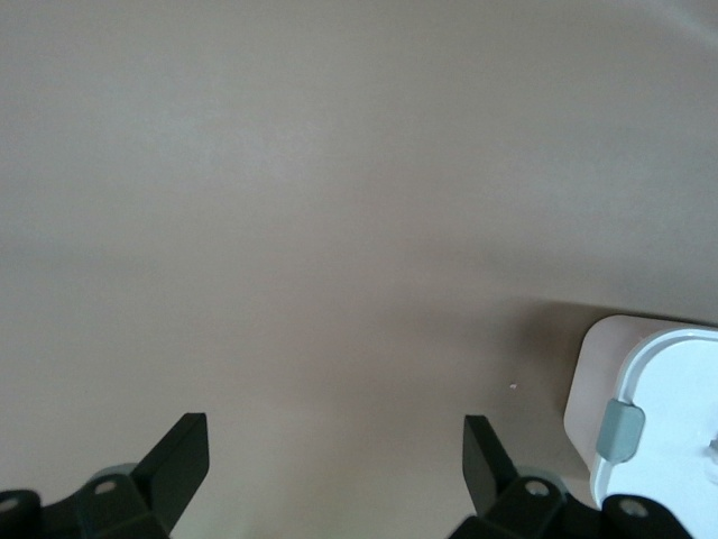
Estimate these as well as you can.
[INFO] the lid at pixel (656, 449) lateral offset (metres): 0.320 to the right
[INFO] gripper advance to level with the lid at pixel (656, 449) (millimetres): 279
